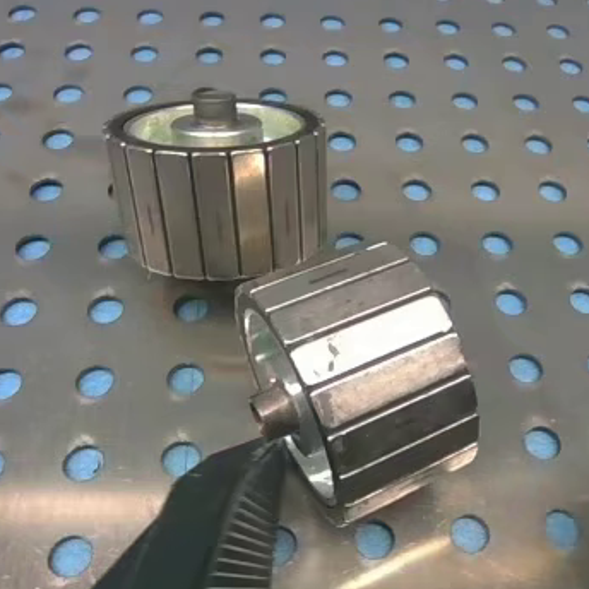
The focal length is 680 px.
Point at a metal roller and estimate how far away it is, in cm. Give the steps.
Location: (216, 172)
Endpoints: (113, 184), (322, 184)
Apparent size = 322 − 113 = 209 px
Physical size ≈ 3.6 cm
Distance = focal length × physical size / apparent size = 680 × 3.6 / 209 = 11.7 cm
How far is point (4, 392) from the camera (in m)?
0.118
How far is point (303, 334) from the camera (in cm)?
9.3
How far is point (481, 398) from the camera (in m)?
0.127
